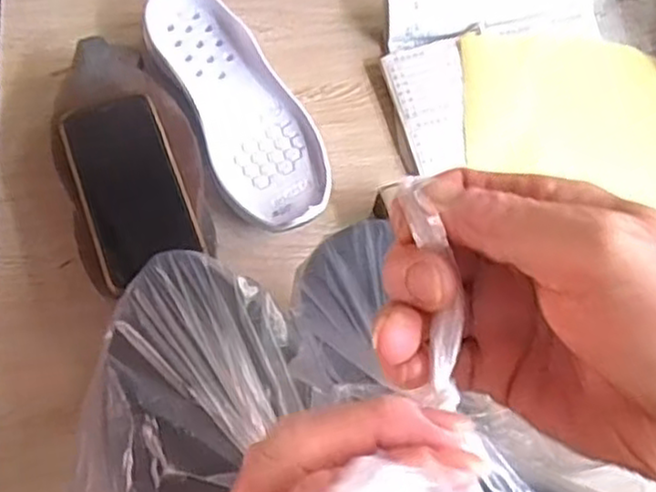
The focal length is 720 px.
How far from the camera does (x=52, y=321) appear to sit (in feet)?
1.874

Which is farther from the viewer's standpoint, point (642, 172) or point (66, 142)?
point (642, 172)

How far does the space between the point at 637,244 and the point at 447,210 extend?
0.189 ft

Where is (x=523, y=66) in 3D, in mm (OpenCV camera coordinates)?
(177, -163, 679)

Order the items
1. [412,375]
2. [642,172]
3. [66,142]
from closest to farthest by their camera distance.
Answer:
[412,375] < [66,142] < [642,172]

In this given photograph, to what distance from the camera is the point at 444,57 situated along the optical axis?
686 millimetres

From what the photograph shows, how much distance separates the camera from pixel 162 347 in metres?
0.319

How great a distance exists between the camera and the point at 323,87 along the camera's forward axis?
689mm

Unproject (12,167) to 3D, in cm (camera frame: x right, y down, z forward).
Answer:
(-27.7, -6.9, 62.1)

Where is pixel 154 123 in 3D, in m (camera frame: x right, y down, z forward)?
(-0.141, -0.099, 0.582)

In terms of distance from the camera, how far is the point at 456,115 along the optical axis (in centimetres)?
66.4

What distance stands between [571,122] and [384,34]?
0.190 meters

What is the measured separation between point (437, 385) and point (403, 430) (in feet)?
0.110

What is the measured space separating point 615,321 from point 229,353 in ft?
0.530

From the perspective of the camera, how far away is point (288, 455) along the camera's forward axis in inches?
8.28

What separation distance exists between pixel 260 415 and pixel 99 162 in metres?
0.355

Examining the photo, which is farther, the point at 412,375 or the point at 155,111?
the point at 155,111

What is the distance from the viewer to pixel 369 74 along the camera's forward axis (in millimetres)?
697

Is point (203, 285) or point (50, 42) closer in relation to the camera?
point (203, 285)

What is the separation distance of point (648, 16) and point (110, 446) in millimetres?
670

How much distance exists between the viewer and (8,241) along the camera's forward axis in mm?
593

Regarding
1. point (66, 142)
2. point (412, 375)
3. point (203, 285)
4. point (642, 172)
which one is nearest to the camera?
point (412, 375)

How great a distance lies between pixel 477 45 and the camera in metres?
0.688
